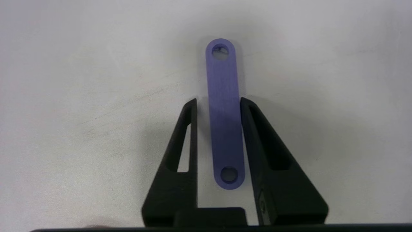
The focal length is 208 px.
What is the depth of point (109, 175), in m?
0.127
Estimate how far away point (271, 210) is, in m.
0.066
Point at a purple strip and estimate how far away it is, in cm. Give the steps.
Pixel: (224, 113)
Edges: (220, 38), (230, 189)
Apparent span = sqrt((230 - 220)**2 + (189 - 38)**2) = 151 px
True span ~ 8.8 cm
Distance = focal length * true span / apparent span = 208 * 8.8 / 151 = 12.1 cm
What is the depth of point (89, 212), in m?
0.126
